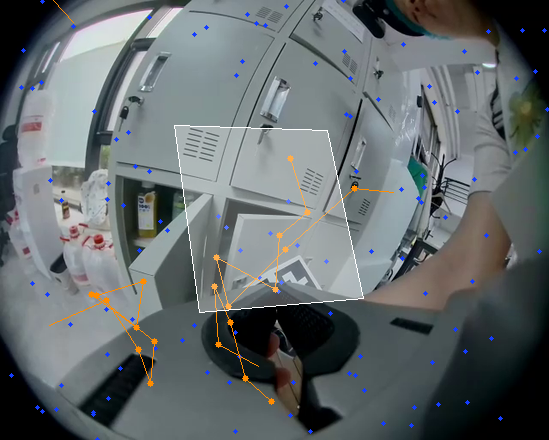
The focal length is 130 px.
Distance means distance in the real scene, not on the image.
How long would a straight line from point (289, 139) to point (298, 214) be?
20.7 centimeters
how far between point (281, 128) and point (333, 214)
29.3 centimeters
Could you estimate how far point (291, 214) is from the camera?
37.3 centimeters
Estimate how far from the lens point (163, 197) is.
42.5 centimeters
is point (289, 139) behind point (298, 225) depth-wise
No
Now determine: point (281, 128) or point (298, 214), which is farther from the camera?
Point (298, 214)
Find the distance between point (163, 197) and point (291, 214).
50.9 centimeters
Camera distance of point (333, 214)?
39.9 centimeters
